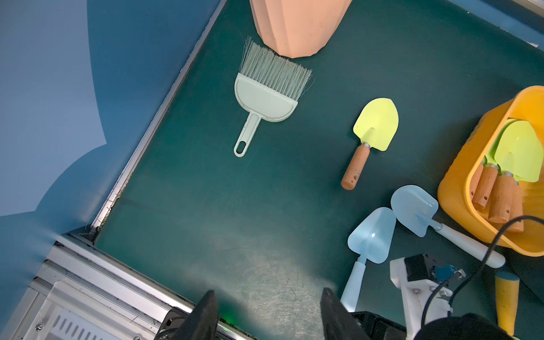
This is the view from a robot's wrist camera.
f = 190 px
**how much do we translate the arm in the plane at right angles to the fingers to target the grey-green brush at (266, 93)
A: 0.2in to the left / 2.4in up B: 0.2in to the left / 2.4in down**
A

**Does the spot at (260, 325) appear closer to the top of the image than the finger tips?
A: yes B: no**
B

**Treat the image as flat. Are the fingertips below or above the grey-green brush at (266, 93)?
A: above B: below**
B

